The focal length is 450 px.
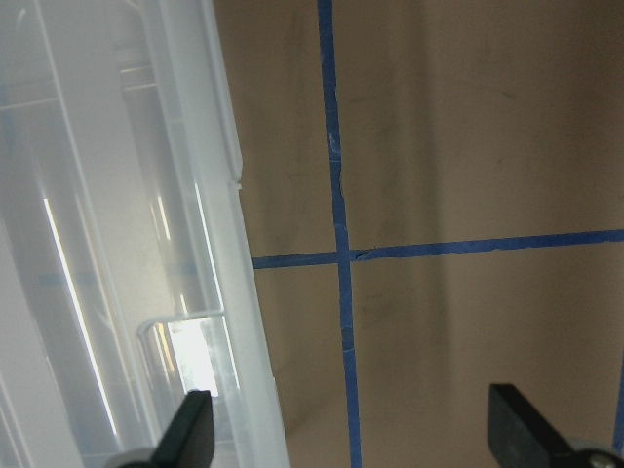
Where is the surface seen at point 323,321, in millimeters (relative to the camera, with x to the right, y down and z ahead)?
(4, 76, 378)

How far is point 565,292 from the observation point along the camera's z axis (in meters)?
0.369

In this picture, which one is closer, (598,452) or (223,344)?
(598,452)

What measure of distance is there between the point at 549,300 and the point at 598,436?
0.480ft

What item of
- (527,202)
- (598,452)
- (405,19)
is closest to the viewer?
(598,452)

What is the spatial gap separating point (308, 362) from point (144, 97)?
24.8 centimetres

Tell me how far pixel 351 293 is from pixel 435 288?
0.226 feet

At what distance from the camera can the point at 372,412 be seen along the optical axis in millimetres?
400

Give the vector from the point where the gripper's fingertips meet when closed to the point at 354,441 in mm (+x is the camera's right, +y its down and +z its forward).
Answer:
(22, 130, 248)

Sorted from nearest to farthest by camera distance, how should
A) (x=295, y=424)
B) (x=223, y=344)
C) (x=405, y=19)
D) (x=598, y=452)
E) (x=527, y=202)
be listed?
(x=598, y=452)
(x=405, y=19)
(x=527, y=202)
(x=223, y=344)
(x=295, y=424)

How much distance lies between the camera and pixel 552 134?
0.337m

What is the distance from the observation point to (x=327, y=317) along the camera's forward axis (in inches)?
14.83

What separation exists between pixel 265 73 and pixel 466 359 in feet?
0.934

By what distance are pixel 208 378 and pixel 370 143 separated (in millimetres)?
238

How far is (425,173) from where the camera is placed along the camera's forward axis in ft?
1.134

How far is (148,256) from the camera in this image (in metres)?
0.359

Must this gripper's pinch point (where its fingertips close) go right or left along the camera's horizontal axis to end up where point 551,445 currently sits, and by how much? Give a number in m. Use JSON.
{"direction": "right", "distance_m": 0.047}

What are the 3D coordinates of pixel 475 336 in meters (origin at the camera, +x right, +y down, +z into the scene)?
(0.133, 0.089, 0.380)

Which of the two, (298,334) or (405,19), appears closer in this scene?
(405,19)

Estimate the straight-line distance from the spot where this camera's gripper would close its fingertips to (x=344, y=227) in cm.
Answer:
20.7

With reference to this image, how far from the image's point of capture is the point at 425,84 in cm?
32.9

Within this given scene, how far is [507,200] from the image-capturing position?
1.150ft

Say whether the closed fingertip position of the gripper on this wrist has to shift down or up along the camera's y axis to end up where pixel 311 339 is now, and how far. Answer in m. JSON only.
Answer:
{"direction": "down", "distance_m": 0.032}

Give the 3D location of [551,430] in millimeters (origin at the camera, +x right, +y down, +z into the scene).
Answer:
(61, 52, 117)

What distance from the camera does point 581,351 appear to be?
38.3 centimetres

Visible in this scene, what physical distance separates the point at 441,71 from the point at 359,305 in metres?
0.192
